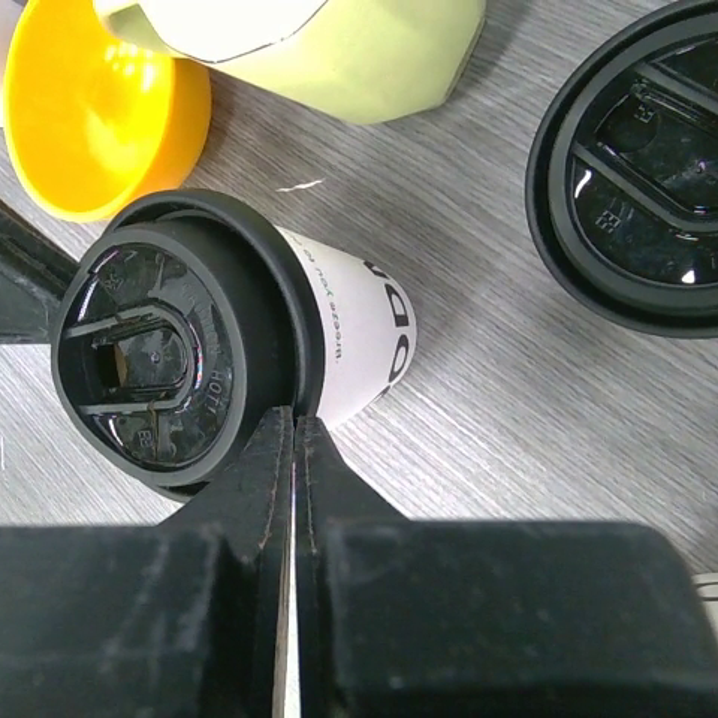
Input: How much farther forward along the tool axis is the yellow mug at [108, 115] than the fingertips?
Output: about 19.7 centimetres
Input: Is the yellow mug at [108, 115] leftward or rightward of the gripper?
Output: left
